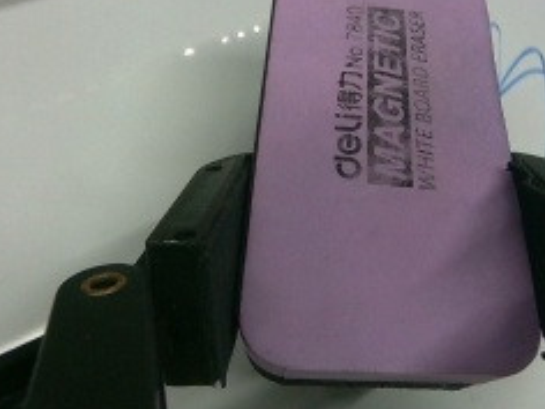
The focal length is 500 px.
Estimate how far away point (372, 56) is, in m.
0.097
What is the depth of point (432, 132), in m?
0.090
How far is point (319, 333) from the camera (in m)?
0.076
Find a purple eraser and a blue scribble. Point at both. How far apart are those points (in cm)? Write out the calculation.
Purple eraser: at (389, 296), depth ≈ 7.9 cm
Blue scribble: at (511, 77), depth ≈ 19.1 cm
Difference across the image ≈ 8.2 cm
Depth difference = 19.1 - 7.9 = 11.2 cm
Straight-line distance = √(difference across the image² + depth difference²) = √(8.2² + 11.2²) = 13.9 cm
